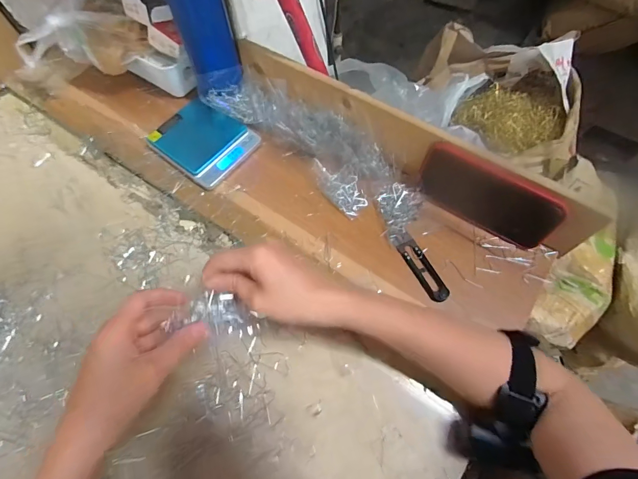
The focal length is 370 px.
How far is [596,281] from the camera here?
57.3 cm

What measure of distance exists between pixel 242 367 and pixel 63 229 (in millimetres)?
294

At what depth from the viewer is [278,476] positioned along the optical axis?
338 millimetres

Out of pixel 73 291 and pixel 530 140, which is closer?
pixel 73 291

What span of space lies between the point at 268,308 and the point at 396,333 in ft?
0.39

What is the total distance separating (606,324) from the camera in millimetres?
614

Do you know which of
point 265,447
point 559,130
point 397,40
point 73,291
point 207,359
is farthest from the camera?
point 397,40

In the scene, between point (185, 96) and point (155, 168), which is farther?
point (185, 96)

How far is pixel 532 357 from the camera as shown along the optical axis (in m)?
0.31

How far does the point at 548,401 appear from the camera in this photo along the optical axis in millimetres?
293

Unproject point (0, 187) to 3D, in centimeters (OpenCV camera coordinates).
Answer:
(-43.0, -7.1, 49.3)

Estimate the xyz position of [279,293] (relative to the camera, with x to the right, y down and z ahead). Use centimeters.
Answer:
(-3.2, 4.4, 29.9)

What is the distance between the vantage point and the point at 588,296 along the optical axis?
576 mm

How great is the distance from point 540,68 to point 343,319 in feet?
2.69

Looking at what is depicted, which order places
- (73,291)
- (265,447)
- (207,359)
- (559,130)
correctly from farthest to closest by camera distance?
(559,130), (73,291), (207,359), (265,447)

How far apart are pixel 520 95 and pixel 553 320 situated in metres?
0.54

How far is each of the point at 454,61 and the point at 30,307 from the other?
0.93 meters

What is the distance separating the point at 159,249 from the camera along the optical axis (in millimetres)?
439

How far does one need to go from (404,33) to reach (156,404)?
2.07m

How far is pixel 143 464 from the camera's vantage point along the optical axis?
345mm

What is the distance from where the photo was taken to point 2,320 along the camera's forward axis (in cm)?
40.4

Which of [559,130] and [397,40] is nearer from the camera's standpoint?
[559,130]

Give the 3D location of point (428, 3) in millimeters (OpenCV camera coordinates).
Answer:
(572, -1227, 1900)
